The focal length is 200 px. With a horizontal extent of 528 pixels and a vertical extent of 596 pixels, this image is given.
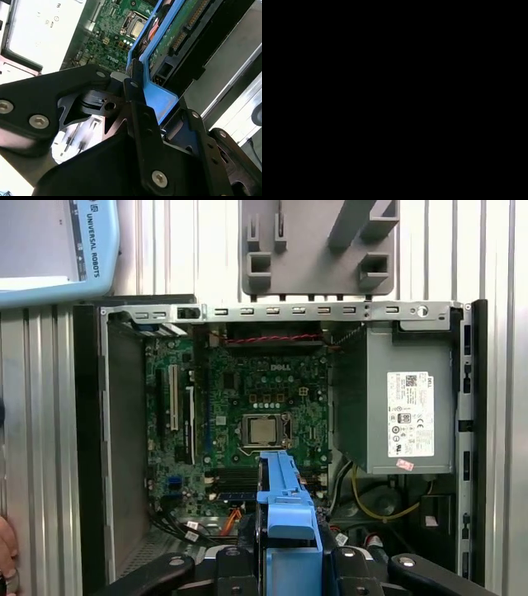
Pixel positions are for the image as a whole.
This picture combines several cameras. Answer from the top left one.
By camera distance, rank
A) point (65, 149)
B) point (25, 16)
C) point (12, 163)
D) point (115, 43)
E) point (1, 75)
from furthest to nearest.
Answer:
point (65, 149)
point (115, 43)
point (1, 75)
point (25, 16)
point (12, 163)

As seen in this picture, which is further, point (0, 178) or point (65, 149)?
point (65, 149)

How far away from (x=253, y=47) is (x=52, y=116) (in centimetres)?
30.7

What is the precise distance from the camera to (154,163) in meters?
0.068

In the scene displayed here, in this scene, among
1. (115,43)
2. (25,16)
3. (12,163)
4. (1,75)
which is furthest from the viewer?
(115,43)

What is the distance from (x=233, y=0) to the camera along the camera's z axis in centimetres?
10.9

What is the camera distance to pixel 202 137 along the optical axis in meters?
0.098

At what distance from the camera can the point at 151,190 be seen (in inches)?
2.34

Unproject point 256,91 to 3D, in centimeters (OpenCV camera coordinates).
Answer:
(31.8, -1.7, 49.1)

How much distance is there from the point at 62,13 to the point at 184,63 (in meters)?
0.201

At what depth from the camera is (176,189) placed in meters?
0.071

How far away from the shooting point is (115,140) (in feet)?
0.262

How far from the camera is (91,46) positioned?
427mm

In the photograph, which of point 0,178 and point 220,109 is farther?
point 220,109

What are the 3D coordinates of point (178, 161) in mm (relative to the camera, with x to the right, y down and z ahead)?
(20, 27, 83)

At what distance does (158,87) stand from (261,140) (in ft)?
6.433

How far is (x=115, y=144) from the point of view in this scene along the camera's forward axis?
78 millimetres

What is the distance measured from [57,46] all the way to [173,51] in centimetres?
20.7

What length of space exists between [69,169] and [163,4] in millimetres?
187

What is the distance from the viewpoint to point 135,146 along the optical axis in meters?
0.072

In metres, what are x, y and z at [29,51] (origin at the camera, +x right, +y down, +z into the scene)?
(-0.144, -0.067, 0.290)

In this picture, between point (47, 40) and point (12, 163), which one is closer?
point (12, 163)

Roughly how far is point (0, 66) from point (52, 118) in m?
0.275
